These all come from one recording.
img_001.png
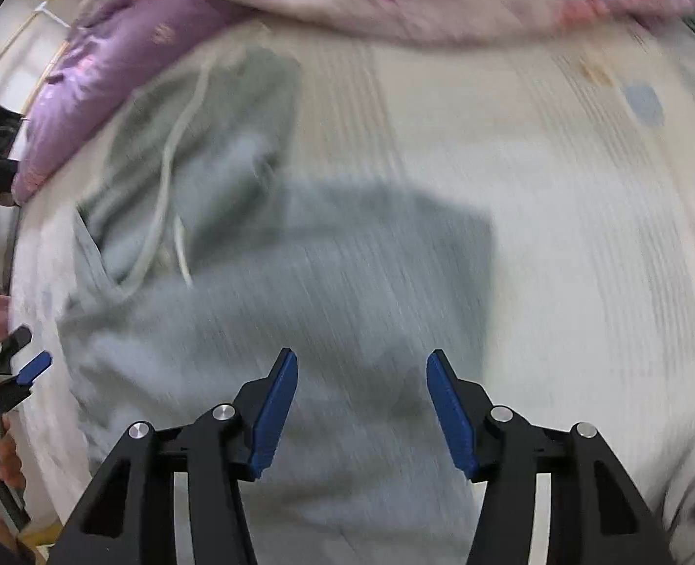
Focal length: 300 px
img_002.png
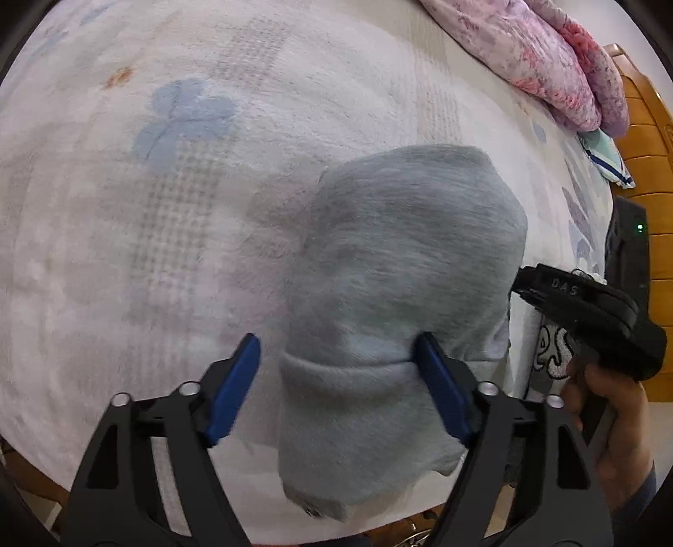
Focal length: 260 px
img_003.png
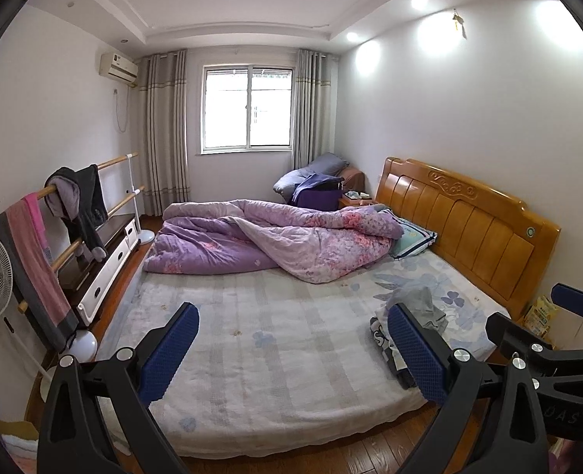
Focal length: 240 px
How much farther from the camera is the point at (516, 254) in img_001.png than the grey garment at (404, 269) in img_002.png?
8 centimeters

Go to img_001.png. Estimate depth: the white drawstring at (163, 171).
24 centimeters

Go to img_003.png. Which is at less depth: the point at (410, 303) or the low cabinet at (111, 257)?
The point at (410, 303)

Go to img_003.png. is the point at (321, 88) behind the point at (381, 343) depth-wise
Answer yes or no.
Yes

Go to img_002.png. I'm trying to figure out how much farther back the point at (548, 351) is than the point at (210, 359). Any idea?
9 centimeters

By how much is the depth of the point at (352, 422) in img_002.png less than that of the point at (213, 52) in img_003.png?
246 centimeters

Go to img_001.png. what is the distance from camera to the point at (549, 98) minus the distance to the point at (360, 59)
-5 centimeters

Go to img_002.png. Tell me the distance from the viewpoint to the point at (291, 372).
11 centimeters

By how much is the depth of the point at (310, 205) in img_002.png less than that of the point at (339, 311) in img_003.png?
87 centimeters

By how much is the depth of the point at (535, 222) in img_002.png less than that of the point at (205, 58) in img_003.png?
230 centimeters

